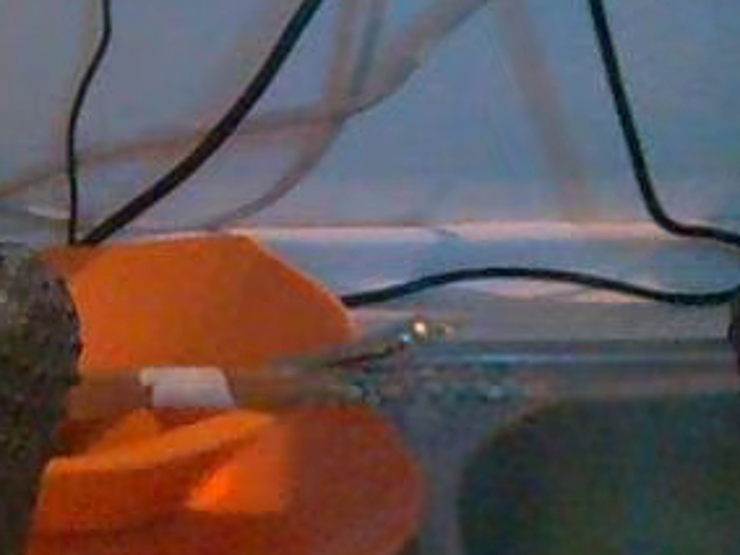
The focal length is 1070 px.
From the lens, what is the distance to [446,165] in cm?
51.7

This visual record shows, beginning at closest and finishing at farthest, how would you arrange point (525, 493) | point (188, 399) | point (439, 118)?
point (188, 399)
point (525, 493)
point (439, 118)

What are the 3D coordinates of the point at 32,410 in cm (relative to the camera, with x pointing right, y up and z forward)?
(-2.9, -1.1, 8.9)

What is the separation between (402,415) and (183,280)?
0.104m

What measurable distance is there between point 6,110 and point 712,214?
34.9 cm

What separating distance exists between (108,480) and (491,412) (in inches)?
7.03

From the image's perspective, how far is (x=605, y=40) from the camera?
43.0 cm

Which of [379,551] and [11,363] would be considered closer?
[11,363]

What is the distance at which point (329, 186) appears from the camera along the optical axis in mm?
517

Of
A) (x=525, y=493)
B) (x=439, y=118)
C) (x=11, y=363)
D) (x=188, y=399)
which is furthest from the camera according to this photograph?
(x=439, y=118)

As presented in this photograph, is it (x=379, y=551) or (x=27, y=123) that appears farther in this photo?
(x=27, y=123)

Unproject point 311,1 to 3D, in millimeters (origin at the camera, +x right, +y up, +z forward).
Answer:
(-23, 108, 407)

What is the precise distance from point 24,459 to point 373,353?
0.747 ft

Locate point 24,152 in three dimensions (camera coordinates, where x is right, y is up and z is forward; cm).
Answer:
(-16.4, 5.9, 49.4)

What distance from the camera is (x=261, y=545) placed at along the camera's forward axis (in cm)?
34.1

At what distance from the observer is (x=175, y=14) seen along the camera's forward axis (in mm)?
473

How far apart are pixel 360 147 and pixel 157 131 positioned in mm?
97

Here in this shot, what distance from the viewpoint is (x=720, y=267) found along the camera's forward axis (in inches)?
20.94

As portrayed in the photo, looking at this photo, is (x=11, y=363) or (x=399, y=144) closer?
(x=11, y=363)

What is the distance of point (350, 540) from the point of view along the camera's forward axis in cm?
32.9

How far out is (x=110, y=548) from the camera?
0.337 m

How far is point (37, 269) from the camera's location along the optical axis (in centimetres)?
9.5

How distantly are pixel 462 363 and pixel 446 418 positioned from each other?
0.138 ft
